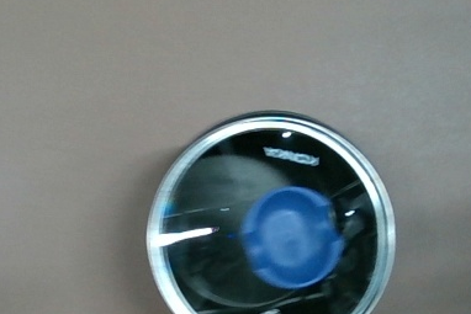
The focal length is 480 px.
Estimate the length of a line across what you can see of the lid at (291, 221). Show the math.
Physical size ≈ 17.1 cm
Edges: (174, 313), (367, 162)
Size in the image = sqrt((367 - 174)^2 + (313 - 162)^2) = 245 px
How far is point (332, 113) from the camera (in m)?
0.421
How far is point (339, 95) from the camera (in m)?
0.421
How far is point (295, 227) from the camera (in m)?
0.295
